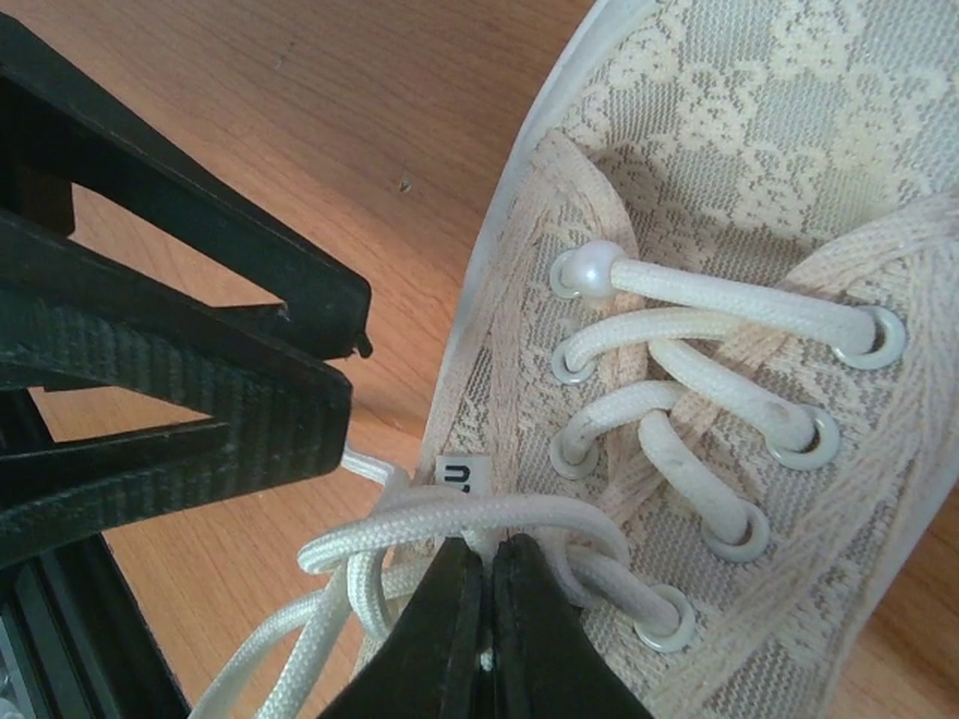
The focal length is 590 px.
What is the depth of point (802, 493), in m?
0.078
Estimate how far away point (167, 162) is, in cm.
9.5
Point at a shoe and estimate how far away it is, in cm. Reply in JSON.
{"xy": [700, 378], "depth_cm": 8.4}
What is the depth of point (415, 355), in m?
0.181
